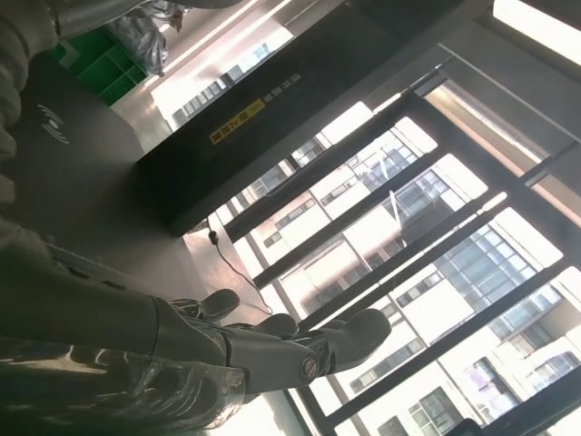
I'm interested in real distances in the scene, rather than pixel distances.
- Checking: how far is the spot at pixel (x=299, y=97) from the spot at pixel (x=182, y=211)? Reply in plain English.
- Close to 8.5 inches.
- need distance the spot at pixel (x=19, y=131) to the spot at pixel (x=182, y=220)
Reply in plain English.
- approx 8.4 inches
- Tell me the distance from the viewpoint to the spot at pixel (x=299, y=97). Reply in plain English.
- Estimated at 20.7 inches.
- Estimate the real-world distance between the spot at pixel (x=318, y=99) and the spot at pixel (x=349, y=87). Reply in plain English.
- That's roughly 1.6 inches.
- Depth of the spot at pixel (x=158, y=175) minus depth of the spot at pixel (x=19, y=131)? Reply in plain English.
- 8.1 inches more distance.
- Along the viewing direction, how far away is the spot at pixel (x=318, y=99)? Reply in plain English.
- 20.2 inches.
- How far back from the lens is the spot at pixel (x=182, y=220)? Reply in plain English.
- Estimated at 20.1 inches.
